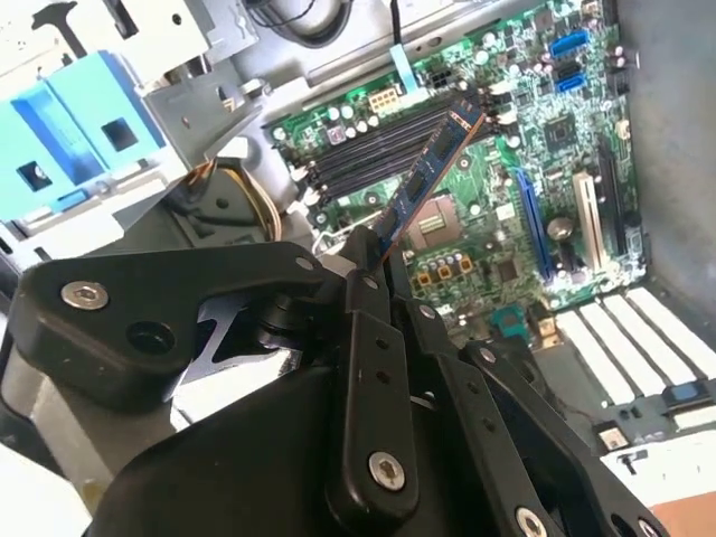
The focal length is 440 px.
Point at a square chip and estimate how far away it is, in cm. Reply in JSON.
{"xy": [561, 131], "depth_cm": 32.0}
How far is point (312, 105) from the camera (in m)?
0.318
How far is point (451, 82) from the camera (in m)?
0.302
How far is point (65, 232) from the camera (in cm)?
20.1
